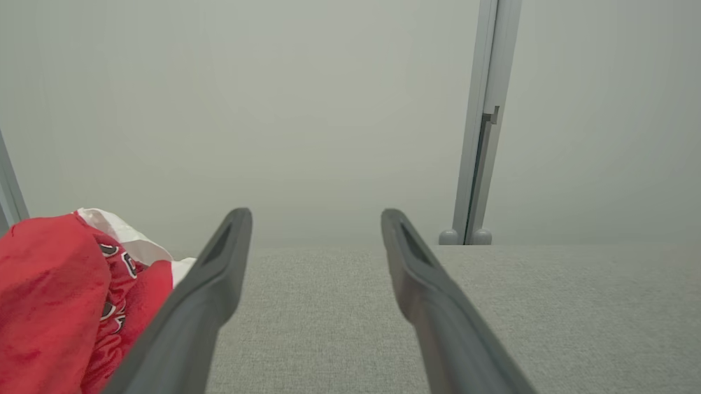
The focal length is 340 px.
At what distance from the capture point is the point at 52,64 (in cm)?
60.8

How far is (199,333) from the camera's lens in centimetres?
6.7

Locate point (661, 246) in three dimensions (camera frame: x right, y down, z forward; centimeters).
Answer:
(41.7, 6.7, 47.2)

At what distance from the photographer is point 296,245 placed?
2.507 feet

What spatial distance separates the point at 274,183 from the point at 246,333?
0.44m

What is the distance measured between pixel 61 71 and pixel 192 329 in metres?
0.81

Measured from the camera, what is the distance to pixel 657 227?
0.76 meters

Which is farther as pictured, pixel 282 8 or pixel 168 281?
pixel 282 8

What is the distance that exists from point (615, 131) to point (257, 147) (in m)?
0.70

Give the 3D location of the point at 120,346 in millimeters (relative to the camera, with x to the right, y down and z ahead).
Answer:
(-187, 122, 263)

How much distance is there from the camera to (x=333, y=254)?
438 mm

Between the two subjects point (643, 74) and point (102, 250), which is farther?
point (643, 74)

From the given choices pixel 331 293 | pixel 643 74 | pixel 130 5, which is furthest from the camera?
pixel 643 74

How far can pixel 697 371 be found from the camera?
0.26 meters

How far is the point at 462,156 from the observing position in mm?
698

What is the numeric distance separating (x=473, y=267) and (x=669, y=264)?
9.36 inches

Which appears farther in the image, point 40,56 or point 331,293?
point 40,56

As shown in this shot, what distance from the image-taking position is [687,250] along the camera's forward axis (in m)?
0.46

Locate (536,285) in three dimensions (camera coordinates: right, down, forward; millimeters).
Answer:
(195, 93, 369)

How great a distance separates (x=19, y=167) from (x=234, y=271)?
3.053ft

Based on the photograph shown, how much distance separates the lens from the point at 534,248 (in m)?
0.46

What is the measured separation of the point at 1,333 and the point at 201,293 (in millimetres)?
229

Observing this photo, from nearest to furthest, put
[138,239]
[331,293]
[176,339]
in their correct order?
1. [176,339]
2. [138,239]
3. [331,293]
